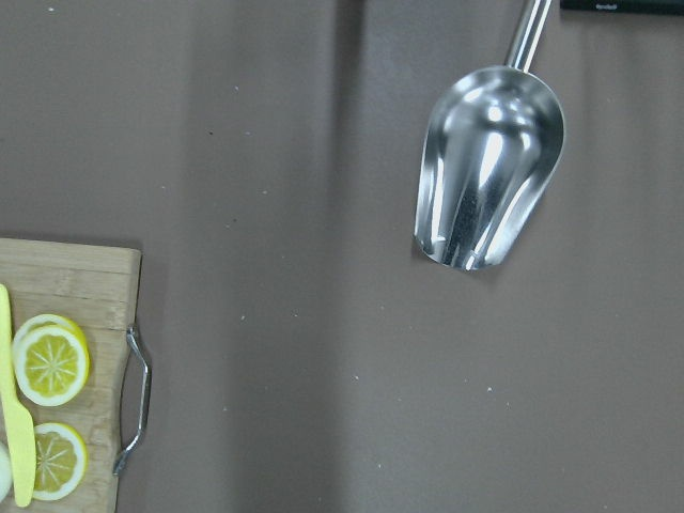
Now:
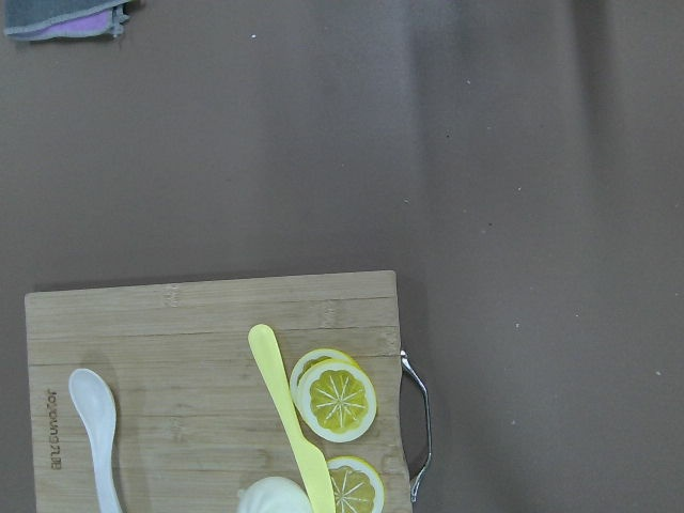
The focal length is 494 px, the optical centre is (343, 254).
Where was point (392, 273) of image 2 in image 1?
[134, 251]
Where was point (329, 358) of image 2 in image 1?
[54, 324]
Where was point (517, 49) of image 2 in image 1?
[283, 67]
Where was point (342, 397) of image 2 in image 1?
[55, 362]
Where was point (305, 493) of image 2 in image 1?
[7, 454]
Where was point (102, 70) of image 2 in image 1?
out of view
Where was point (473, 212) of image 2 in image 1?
[222, 206]
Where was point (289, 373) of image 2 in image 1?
[14, 334]
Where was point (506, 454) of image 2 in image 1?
[213, 437]
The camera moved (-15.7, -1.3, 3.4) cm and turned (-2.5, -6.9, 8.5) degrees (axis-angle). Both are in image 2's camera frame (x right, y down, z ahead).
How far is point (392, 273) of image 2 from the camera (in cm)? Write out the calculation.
In image 1: (134, 251)
Lens distortion: small
Without the rotation = (134, 251) rotated by (2.5, 6.9, -8.5) degrees = (201, 255)
Parallax in x = 201 − 392 = -191 px
Pixels from centre = 201 − 343 = -142 px
Depth = (focal length × move right − pixels from centre × move ahead) ÷ parallax = (494 × (-15.7) − (-142) × 3.4) ÷ (-191) = (-7755.8 − (-482.8)) ÷ (-191) = -7273 ÷ (-191) = 38.1 cm
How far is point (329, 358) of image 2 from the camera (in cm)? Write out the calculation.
In image 1: (54, 324)
Lens distortion: small
Without the rotation = (54, 324) rotated by (2.5, 6.9, -8.5) degrees = (141, 334)
Parallax in x = 141 − 329 = -188 px
Pixels from centre = 141 − 343 = -202 px
Depth = (focal length × move right − pixels from centre × move ahead) ÷ parallax = (494 × (-15.7) − (-202) × 3.4) ÷ (-188) = (-7755.8 − (-686.8)) ÷ (-188) = -7069 ÷ (-188) = 37.6 cm
